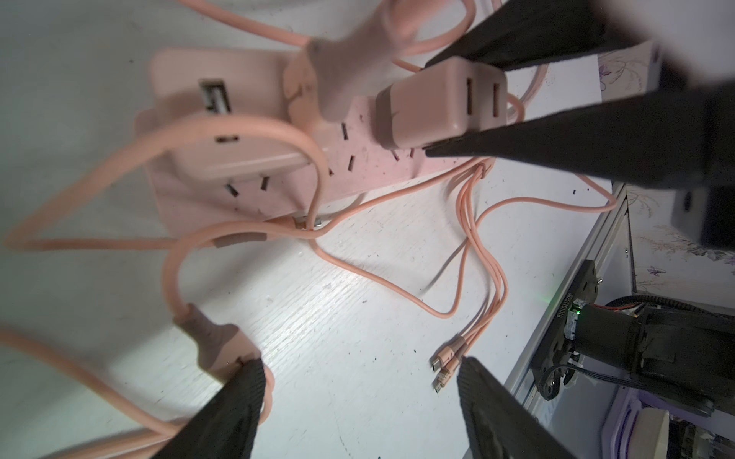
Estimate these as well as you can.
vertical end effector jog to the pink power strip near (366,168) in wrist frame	Up 5.4 cm
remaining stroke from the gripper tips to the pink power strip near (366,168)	6.7 cm
